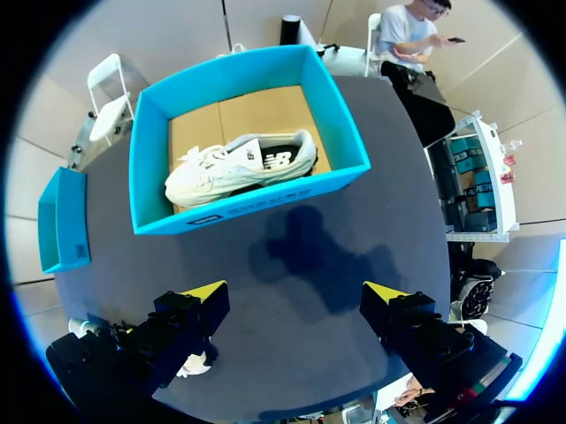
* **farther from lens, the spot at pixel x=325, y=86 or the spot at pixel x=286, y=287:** spot at pixel x=286, y=287
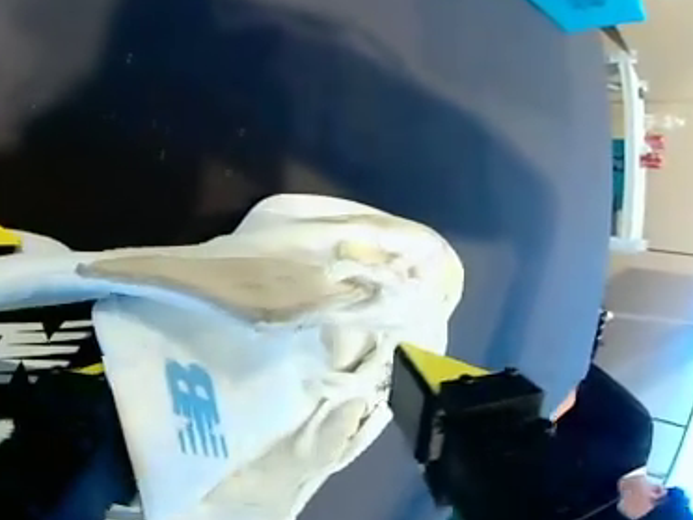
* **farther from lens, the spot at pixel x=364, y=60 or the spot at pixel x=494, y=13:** spot at pixel x=494, y=13
